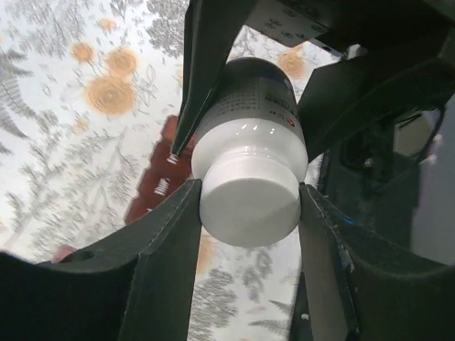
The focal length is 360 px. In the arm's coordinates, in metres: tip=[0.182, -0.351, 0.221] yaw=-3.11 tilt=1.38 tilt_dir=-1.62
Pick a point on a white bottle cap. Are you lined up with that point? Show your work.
White bottle cap: at (249, 198)
Going straight down, the gripper lands at: (250, 190)
Gap right in the image ≈ -0.006 m
Gap up in the image ≈ -0.009 m
Image right, in the arm's axes = (cos(yaw), sin(yaw)) = (cos(-3.11), sin(-3.11)) = (-1.000, -0.032)
Image up, in the arm's axes = (-sin(yaw), cos(yaw)) = (0.032, -1.000)
Move = gap right * image right + gap up * image up = -0.006 * (-1.000, -0.032) + (-0.009) * (0.032, -1.000) = (0.006, 0.009) m
Target = tip + move = (0.182, -0.351) + (0.006, 0.009) = (0.188, -0.342) m
Distance to move = sqrt(0.006^2 + 0.009^2) = 0.011 m
Lined up (within 0.02 m)? 0.011 < 0.02, so yes
